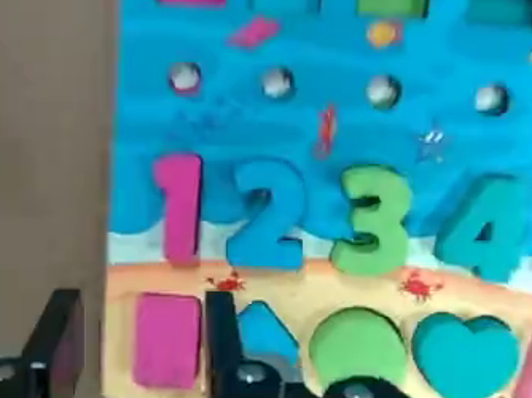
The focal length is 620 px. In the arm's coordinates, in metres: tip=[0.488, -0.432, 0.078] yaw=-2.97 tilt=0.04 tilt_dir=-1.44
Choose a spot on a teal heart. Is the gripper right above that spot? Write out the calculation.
Teal heart: at (467, 358)
Going straight down, the gripper lands at: (157, 249)
Error right in the picture ≈ 0.109 m
Error up in the picture ≈ -0.038 m
Picture right, in the arm's axes = (cos(yaw), sin(yaw)) = (cos(-2.97), sin(-2.97)) = (-0.985, -0.171)
Picture up, in the arm's axes = (-sin(yaw), cos(yaw)) = (0.171, -0.985)
Move = error right × picture right + error up × picture up = 0.109 × (-0.985, -0.171) + (-0.038) × (0.171, -0.985) = (-0.114, 0.019) m
Goal = tip + move = (0.488, -0.432) + (-0.114, 0.019) = (0.374, -0.413) m
Length of the move = √((-0.114)² + 0.019²) = 0.116 m
Lined up (within 0.02 m)? 0.116 ≥ 0.02, so no
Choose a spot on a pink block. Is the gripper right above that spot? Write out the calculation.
Pink block: at (166, 360)
Going straight down, the gripper lands at: (157, 249)
Error right in the picture ≈ 0.003 m
Error up in the picture ≈ -0.041 m
Picture right, in the arm's axes = (cos(yaw), sin(yaw)) = (cos(-2.97), sin(-2.97)) = (-0.985, -0.171)
Picture up, in the arm's axes = (-sin(yaw), cos(yaw)) = (0.171, -0.985)
Move = error right × picture right + error up × picture up = 0.003 × (-0.985, -0.171) + (-0.041) × (0.171, -0.985) = (-0.010, 0.040) m
Goal = tip + move = (0.488, -0.432) + (-0.010, 0.040) = (0.478, -0.392) m
Length of the move = √((-0.010)² + 0.040²) = 0.041 m
Lined up (within 0.02 m)? 0.041 ≥ 0.02, so no
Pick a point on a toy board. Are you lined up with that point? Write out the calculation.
Toy board: at (410, 145)
Going straight down, the gripper lands at: (157, 249)
Error right in the picture ≈ 0.089 m
Error up in the picture ≈ 0.036 m
Picture right, in the arm's axes = (cos(yaw), sin(yaw)) = (cos(-2.97), sin(-2.97)) = (-0.985, -0.171)
Picture up, in the arm's axes = (-sin(yaw), cos(yaw)) = (0.171, -0.985)
Move = error right × picture right + error up × picture up = 0.089 × (-0.985, -0.171) + 0.036 × (0.171, -0.985) = (-0.082, -0.051) m
Goal = tip + move = (0.488, -0.432) + (-0.082, -0.051) = (0.406, -0.483) m
Length of the move = √((-0.082)² + (-0.051)²) = 0.097 m
Lined up (within 0.02 m)? 0.097 ≥ 0.02, so no
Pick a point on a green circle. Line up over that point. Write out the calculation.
Green circle: at (357, 343)
Going straight down, the gripper lands at: (157, 249)
Error right in the picture ≈ 0.070 m
Error up in the picture ≈ -0.033 m
Picture right, in the arm's axes = (cos(yaw), sin(yaw)) = (cos(-2.97), sin(-2.97)) = (-0.985, -0.171)
Picture up, in the arm's axes = (-sin(yaw), cos(yaw)) = (0.171, -0.985)
Move = error right × picture right + error up × picture up = 0.070 × (-0.985, -0.171) + (-0.033) × (0.171, -0.985) = (-0.075, 0.021) m
Goal = tip + move = (0.488, -0.432) + (-0.075, 0.021) = (0.413, -0.411) m
Length of the move = √((-0.075)² + 0.021²) = 0.078 m
Lined up already (within 0.02 m)? 0.078 ≥ 0.02, so no
